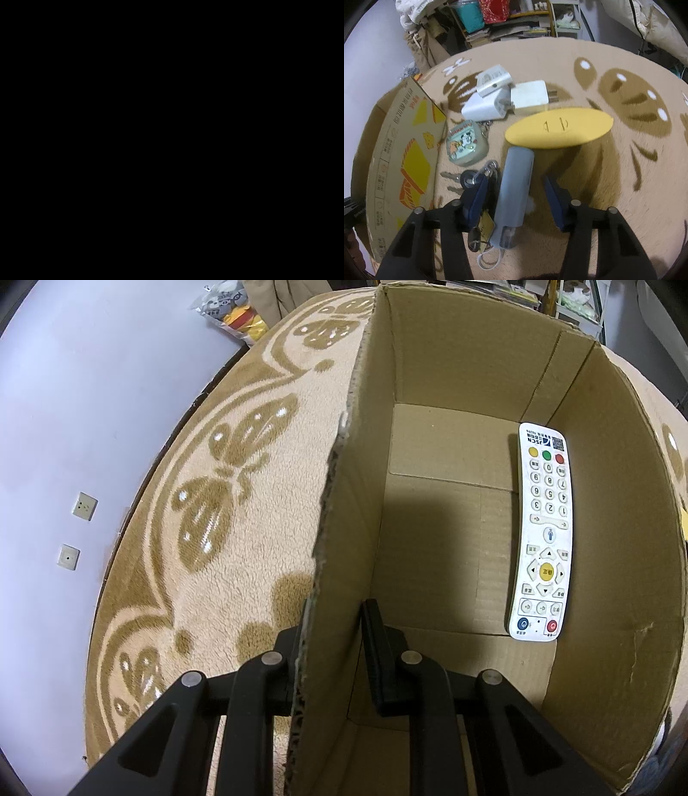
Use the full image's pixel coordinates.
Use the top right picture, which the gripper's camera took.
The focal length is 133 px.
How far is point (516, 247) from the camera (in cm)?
11.2
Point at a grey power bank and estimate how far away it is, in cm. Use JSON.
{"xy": [516, 189], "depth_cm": 12.2}
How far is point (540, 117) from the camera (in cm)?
16.6
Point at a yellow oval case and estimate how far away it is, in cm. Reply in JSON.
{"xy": [559, 132], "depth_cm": 14.9}
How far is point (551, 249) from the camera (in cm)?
10.3
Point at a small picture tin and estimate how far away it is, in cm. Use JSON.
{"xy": [465, 146], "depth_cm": 15.1}
